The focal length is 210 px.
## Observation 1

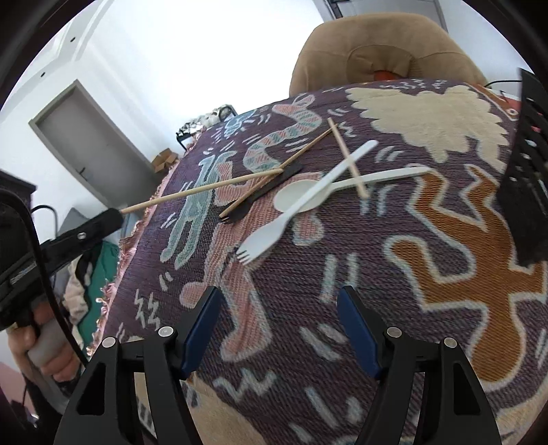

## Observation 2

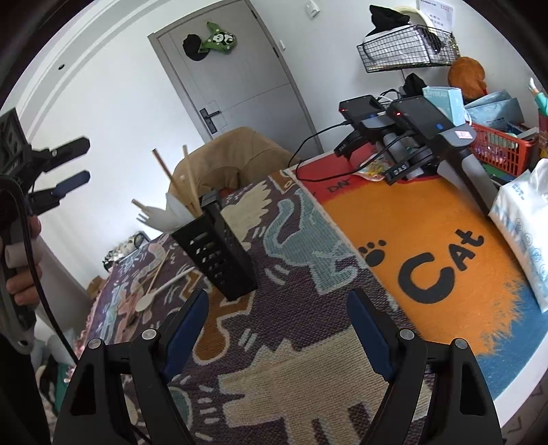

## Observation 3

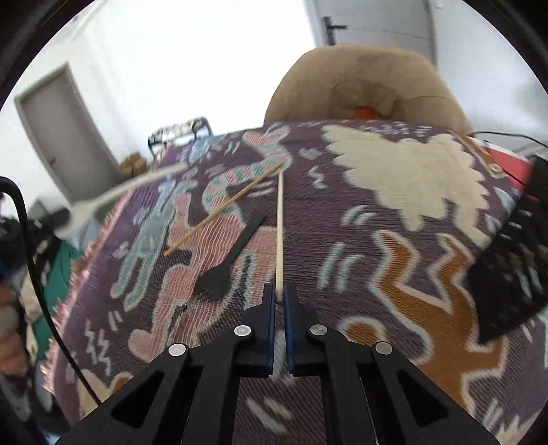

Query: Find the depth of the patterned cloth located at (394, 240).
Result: 16.8 centimetres
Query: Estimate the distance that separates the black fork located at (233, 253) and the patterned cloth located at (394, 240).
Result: 14.9 centimetres
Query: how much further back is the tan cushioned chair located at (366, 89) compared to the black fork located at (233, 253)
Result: 21.6 centimetres
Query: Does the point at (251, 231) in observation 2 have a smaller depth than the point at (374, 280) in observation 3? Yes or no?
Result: no
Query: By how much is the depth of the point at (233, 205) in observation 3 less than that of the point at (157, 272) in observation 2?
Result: 16.9 centimetres
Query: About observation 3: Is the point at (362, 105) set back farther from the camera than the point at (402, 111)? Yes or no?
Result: yes
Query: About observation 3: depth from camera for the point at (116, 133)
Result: 175.4 centimetres
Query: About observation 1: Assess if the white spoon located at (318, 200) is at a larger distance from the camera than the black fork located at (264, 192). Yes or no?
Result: no
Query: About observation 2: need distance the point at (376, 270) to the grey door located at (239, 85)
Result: 169.5 centimetres
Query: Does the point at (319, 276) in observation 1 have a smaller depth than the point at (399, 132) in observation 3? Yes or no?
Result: yes
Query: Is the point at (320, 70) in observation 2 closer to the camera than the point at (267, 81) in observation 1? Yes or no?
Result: yes
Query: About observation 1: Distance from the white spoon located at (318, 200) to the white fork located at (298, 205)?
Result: 1.8 centimetres
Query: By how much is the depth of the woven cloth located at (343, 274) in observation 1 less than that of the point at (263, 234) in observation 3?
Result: 6.1 centimetres
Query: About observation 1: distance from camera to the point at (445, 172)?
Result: 14.4 centimetres
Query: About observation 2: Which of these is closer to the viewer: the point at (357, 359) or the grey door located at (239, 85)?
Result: the point at (357, 359)
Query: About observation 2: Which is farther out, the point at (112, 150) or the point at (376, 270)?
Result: the point at (112, 150)
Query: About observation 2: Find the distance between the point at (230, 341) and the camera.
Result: 21.7 centimetres
